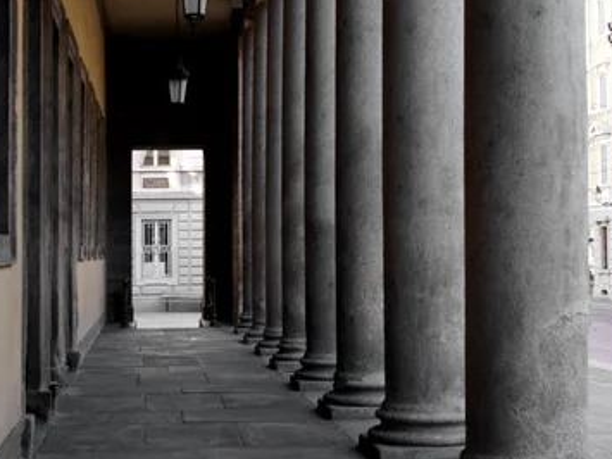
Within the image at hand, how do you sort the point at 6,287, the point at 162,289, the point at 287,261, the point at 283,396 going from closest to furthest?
1. the point at 6,287
2. the point at 283,396
3. the point at 287,261
4. the point at 162,289

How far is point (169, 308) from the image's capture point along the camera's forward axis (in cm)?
3933

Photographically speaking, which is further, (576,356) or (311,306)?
(311,306)

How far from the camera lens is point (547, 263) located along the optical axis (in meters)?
6.42

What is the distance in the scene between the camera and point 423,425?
847 cm

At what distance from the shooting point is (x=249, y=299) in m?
23.4

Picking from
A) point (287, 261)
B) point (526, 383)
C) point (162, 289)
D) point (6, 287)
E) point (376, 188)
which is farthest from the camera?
point (162, 289)

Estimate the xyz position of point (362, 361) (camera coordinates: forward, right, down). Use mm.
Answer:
(10711, 493, 1143)

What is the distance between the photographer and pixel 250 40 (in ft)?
72.5

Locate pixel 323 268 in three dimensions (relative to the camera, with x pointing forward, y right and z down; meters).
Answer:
(12.80, 0.18, 0.40)

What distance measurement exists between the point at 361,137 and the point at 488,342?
4.60 meters

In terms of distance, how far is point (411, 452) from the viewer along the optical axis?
8415 mm

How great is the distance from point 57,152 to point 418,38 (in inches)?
224

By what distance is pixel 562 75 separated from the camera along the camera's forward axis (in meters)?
6.48

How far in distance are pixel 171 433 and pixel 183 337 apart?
40.1ft

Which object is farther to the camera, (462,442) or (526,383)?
(462,442)

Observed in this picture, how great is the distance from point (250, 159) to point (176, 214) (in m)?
27.2

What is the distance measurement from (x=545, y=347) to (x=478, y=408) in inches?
19.7

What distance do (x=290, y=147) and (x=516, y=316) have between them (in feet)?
31.4

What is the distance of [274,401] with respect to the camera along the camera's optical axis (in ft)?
40.2

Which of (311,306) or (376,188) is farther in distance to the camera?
(311,306)

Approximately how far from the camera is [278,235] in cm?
1804

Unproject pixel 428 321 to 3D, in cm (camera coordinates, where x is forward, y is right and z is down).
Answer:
(853, 85, 64)
